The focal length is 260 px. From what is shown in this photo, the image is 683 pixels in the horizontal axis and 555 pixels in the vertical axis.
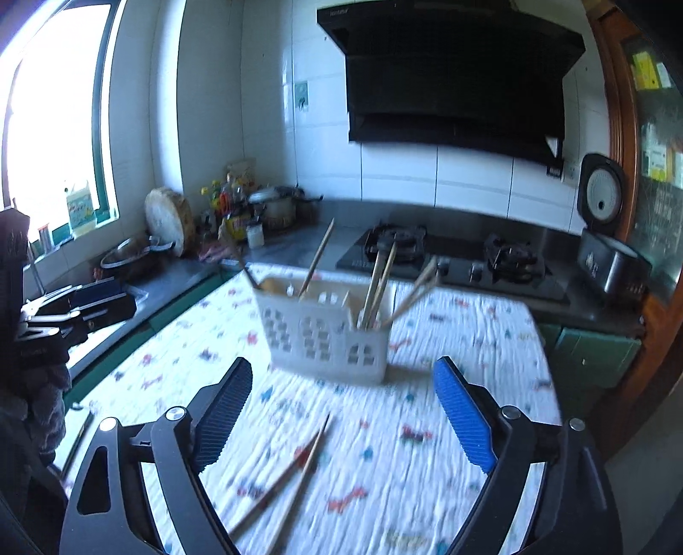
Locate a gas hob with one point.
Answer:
[452,260]

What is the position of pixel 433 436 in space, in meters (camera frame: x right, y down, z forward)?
(0.122, 0.191, 0.293)

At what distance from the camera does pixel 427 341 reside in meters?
0.463

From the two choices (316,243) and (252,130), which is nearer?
(316,243)

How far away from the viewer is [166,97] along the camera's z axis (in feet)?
2.416

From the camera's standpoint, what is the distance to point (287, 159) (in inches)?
46.35

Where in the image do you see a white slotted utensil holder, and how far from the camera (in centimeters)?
(325, 333), 34.8 centimeters

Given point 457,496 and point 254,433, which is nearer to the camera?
point 457,496

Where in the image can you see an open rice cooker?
[610, 256]

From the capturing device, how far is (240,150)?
1.198m

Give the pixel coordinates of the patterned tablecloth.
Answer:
(405,448)

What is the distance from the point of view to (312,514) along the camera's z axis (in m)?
0.209

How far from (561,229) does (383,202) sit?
84.7 cm

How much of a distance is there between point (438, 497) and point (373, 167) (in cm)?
114.8

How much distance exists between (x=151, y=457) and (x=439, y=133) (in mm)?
1123

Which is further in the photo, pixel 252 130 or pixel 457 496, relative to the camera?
pixel 252 130

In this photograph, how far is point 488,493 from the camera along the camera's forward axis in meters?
0.041

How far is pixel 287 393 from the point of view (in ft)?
1.217

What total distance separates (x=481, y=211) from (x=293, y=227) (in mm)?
857

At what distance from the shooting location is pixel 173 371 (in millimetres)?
400

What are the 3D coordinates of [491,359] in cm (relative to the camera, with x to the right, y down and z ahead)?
(27.2, 12.3, 40.4)
